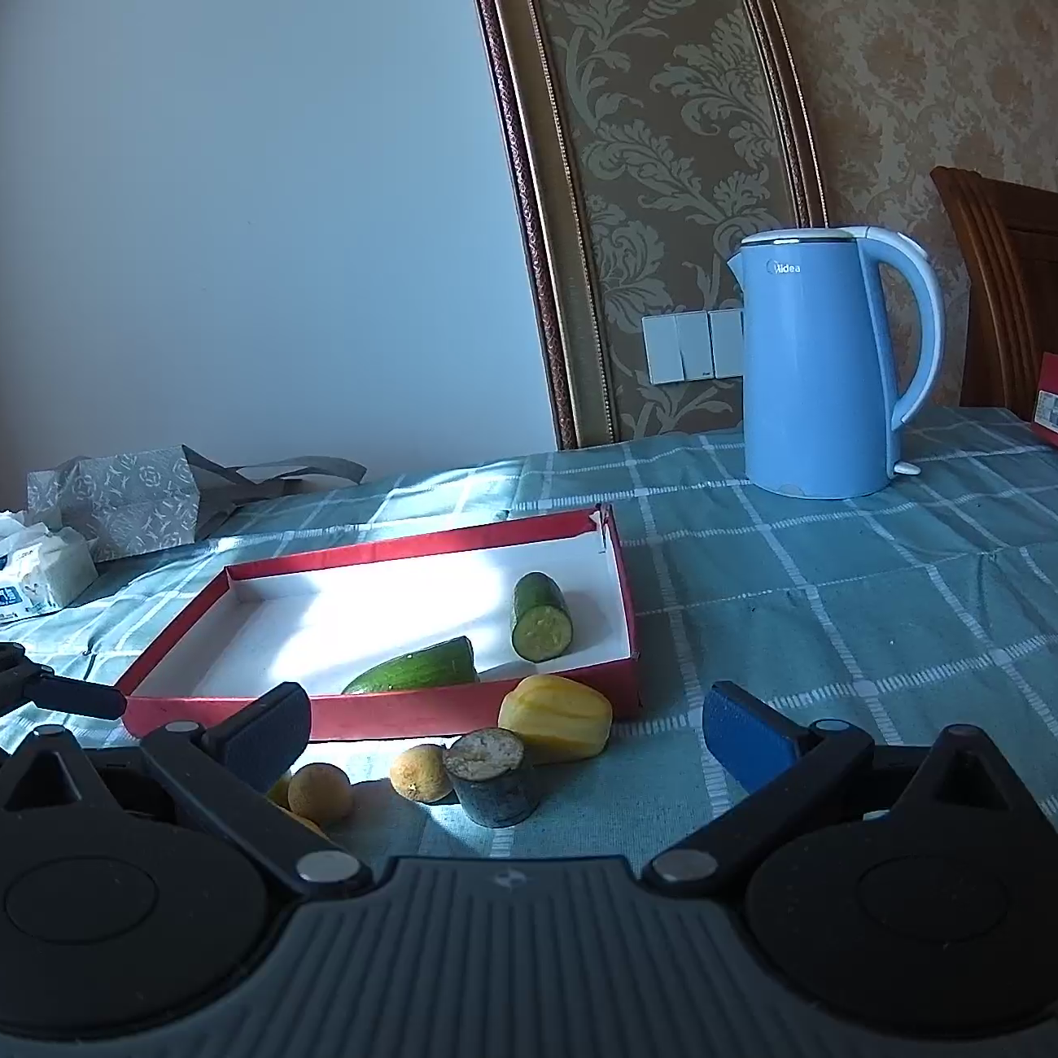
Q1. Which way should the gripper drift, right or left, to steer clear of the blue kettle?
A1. Left

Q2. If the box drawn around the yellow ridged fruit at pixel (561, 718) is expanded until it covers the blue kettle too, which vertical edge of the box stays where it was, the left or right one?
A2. Left

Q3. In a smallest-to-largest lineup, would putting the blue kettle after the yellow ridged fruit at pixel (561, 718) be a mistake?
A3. No

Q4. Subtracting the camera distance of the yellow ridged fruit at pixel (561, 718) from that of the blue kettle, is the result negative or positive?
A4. Positive

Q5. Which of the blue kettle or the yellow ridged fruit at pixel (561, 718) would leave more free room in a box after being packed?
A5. The yellow ridged fruit

